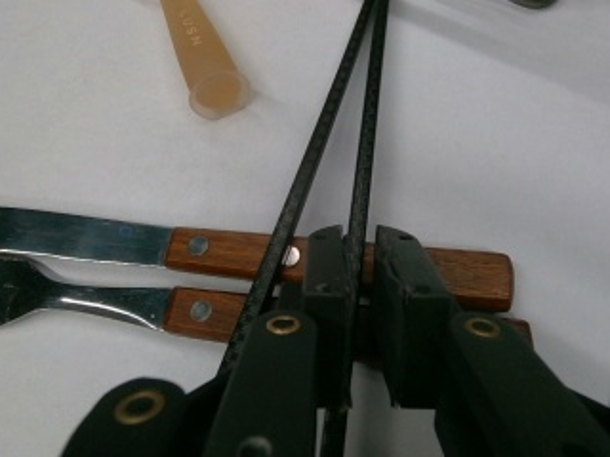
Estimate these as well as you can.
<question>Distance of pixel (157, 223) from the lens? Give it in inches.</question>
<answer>5 inches</answer>
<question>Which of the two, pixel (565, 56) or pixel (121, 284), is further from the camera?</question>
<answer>Pixel (565, 56)</answer>
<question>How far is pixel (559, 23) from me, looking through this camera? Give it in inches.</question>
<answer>6 inches</answer>
